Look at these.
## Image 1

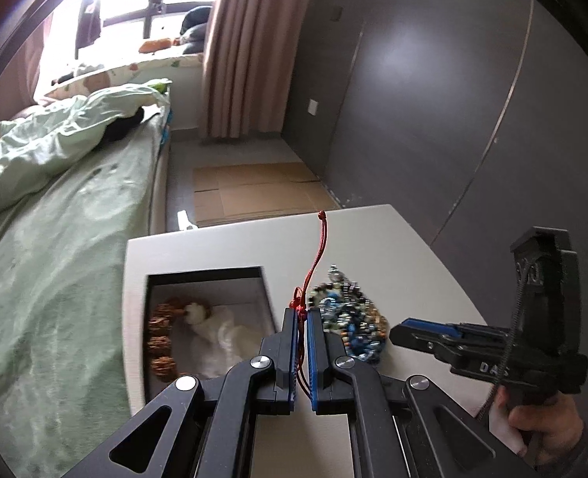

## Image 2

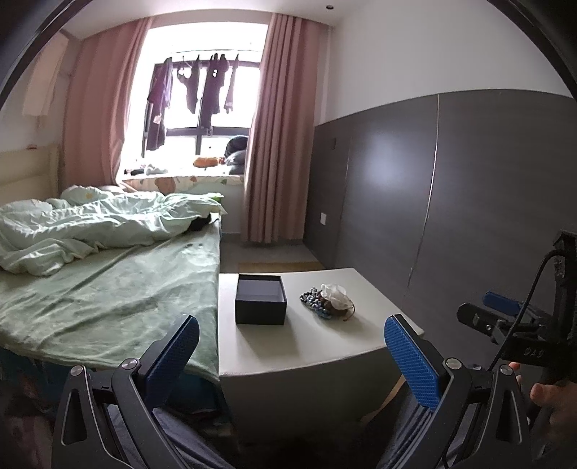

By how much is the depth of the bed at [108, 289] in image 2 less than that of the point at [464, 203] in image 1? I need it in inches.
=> 5.0 inches.
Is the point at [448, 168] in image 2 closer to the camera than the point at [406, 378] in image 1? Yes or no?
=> No.
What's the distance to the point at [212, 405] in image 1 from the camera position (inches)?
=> 2.6 inches.
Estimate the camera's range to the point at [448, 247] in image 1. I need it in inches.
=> 25.1 inches.
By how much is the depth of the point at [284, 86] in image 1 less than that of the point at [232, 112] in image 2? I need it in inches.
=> 37.3 inches.
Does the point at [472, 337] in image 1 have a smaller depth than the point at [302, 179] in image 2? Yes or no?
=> Yes.
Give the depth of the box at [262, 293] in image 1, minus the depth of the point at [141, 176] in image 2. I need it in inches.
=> -59.9 inches.
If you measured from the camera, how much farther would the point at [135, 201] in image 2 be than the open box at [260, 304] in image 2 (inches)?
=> 27.3 inches.
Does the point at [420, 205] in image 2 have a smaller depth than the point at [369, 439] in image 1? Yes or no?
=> No.
